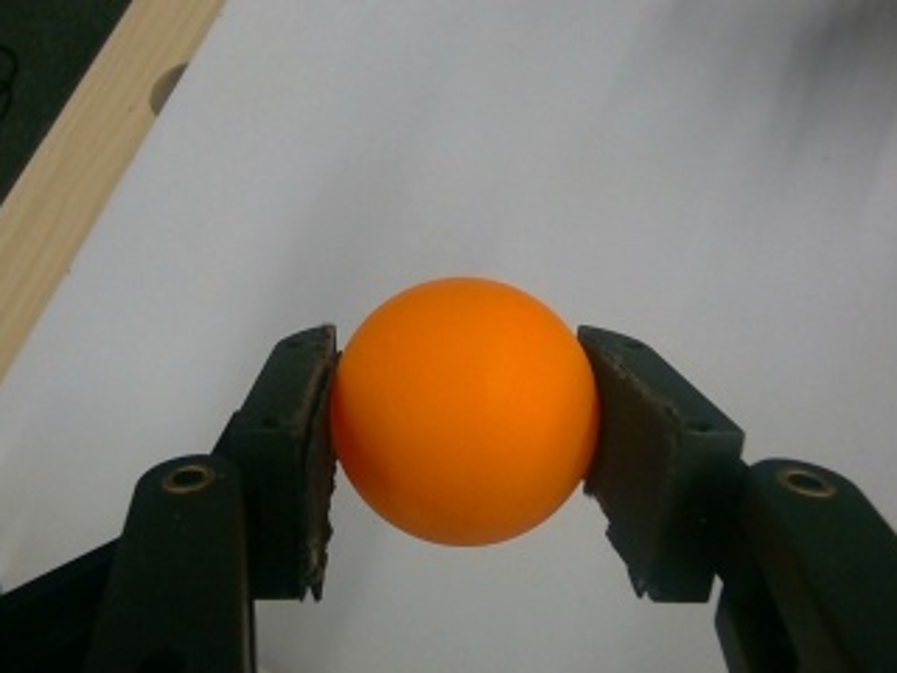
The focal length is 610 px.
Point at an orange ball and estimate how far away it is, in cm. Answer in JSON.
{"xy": [463, 399], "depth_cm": 7.3}
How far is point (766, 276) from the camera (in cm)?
30.1
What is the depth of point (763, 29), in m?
0.34
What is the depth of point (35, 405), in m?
0.35
